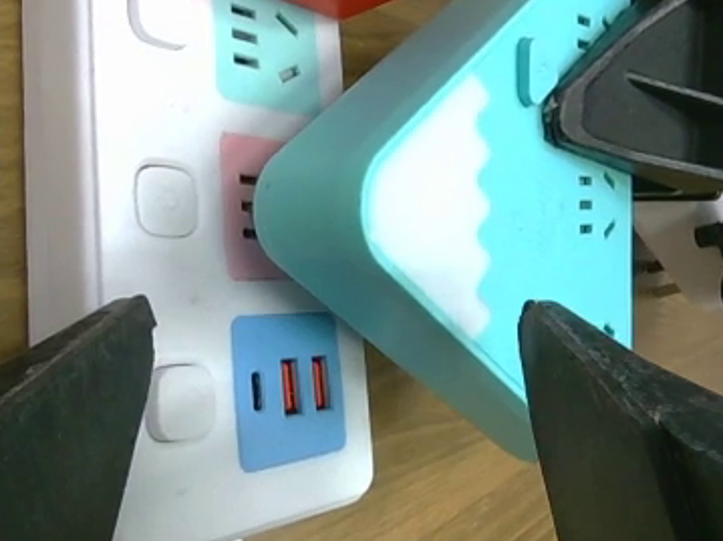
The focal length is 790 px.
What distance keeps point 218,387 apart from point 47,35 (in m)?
0.083

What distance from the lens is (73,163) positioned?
0.512ft

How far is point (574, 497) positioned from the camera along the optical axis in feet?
0.383

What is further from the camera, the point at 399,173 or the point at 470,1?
the point at 470,1

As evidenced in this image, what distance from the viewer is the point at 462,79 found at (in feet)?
0.559

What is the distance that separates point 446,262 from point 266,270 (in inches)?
1.68

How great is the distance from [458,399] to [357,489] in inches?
1.31

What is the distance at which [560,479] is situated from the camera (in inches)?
4.91

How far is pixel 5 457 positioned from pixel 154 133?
0.290ft

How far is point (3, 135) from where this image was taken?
16.9 cm

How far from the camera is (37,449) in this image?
0.101 meters

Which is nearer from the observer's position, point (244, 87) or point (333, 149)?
point (333, 149)

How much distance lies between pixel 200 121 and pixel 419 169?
0.051m

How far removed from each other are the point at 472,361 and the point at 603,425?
0.249 ft

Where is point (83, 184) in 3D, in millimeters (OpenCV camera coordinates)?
(-55, -17, 155)

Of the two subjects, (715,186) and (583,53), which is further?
(715,186)

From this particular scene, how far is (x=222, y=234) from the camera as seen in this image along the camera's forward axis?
0.573ft

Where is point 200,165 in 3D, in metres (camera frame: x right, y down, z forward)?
(-0.035, -0.023, 0.173)

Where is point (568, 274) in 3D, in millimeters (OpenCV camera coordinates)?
(54, 1, 204)

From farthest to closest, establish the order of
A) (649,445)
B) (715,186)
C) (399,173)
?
(715,186), (399,173), (649,445)

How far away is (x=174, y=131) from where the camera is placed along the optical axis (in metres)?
0.169

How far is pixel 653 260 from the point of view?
42.7cm

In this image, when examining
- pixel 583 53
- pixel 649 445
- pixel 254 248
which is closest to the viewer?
pixel 649 445
